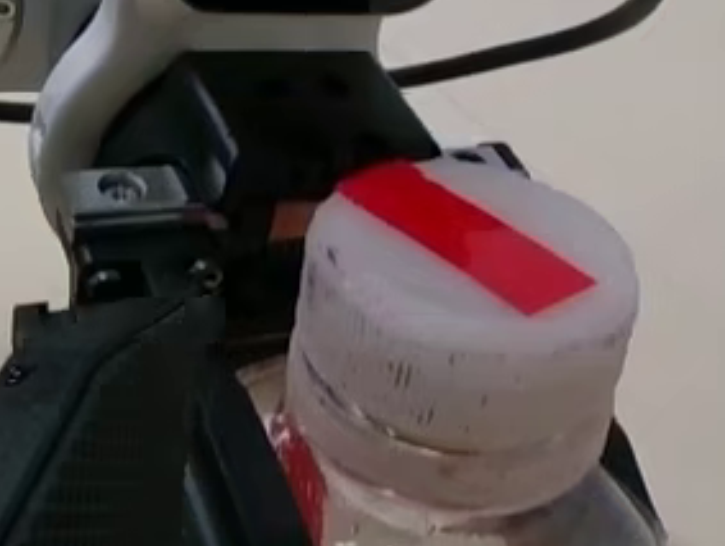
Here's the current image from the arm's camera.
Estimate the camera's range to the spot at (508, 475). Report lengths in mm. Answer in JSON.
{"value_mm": 113}
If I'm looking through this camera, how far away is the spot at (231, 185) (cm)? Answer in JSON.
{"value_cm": 14.9}
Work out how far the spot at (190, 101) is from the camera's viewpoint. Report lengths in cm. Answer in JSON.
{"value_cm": 16.0}
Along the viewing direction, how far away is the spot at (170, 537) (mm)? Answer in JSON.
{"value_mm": 89}
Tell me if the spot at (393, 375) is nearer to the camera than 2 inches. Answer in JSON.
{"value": false}
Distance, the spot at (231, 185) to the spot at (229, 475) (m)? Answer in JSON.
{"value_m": 0.043}
